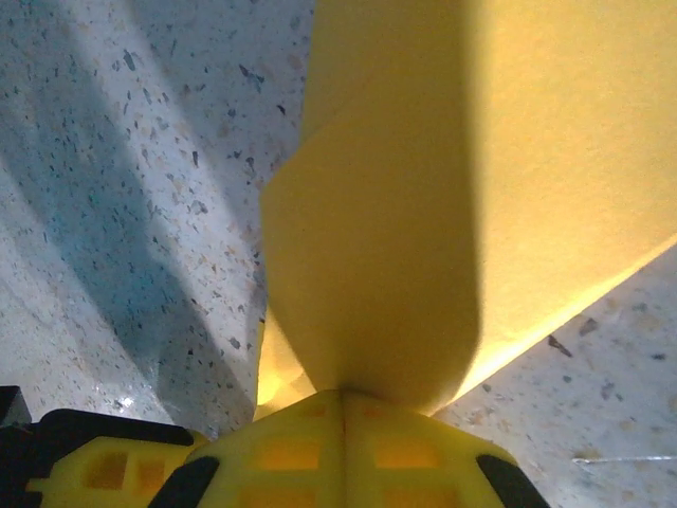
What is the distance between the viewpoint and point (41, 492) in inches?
3.71

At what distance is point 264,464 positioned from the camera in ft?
0.21

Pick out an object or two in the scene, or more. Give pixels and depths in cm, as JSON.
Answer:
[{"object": "paper", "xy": [402, 212], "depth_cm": 6.5}]

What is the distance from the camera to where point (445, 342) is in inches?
2.69

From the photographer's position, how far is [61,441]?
104mm

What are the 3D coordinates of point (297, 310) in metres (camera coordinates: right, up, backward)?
(-0.009, -0.011, -0.090)

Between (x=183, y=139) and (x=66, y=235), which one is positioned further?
(x=66, y=235)

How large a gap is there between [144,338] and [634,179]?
140mm

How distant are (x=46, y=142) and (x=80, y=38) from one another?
0.04m

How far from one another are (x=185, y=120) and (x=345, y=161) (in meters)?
0.05

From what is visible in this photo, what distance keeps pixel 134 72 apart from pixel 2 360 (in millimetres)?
254

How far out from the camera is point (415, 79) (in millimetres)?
58

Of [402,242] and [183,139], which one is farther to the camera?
[183,139]

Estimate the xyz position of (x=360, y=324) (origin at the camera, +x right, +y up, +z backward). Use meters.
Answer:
(0.004, -0.013, -0.079)

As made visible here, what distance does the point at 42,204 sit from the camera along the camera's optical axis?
15.1 cm

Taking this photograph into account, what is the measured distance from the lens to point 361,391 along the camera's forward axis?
3.42 inches

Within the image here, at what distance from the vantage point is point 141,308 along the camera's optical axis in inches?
5.26

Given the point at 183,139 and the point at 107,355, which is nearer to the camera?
the point at 183,139
